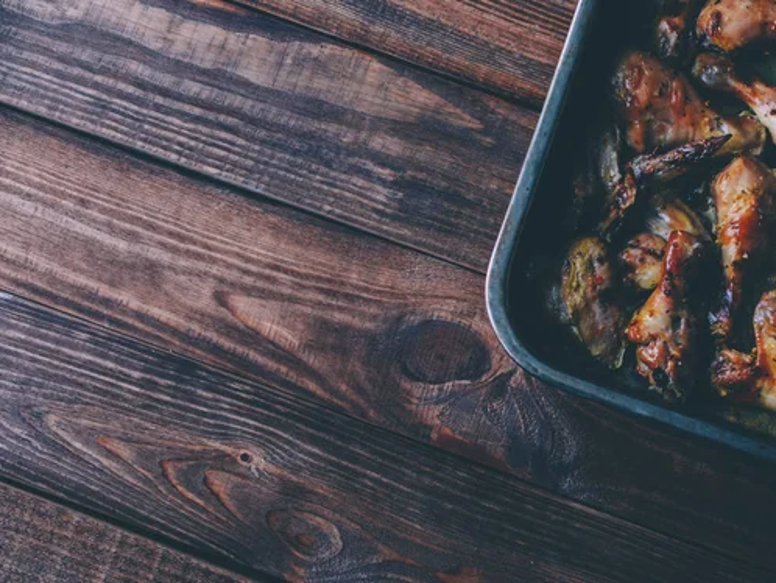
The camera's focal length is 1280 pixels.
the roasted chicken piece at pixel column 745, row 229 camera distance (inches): 28.8
